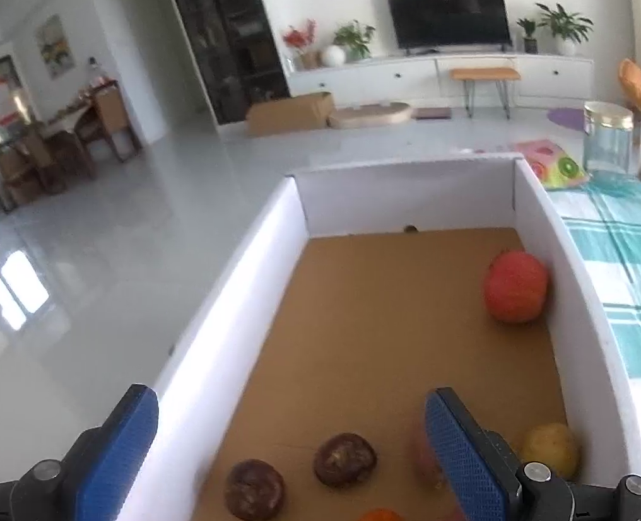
Question: Range to the white cardboard box at (x=229, y=279)?
Answer: The distance from the camera to the white cardboard box at (x=229, y=279) is 0.34 m.

Question: Range to the red pomegranate at (x=514, y=286)?
Answer: The distance from the camera to the red pomegranate at (x=514, y=286) is 0.32 m.

Question: Range to pixel (x=204, y=140)?
Answer: The distance from the camera to pixel (x=204, y=140) is 3.38 m.

Question: Range to pixel (x=115, y=443)?
Answer: The distance from the camera to pixel (x=115, y=443) is 0.07 m.

Question: Range to pixel (x=60, y=4)?
Answer: The distance from the camera to pixel (x=60, y=4) is 2.98 m.

Question: Range to pixel (x=241, y=167)?
Answer: The distance from the camera to pixel (x=241, y=167) is 2.55 m.

Question: Is pixel (x=582, y=334) farther from the camera than pixel (x=140, y=7), or is it the other way around?
Answer: Of the two, pixel (x=582, y=334) and pixel (x=140, y=7), the farther is pixel (x=140, y=7).

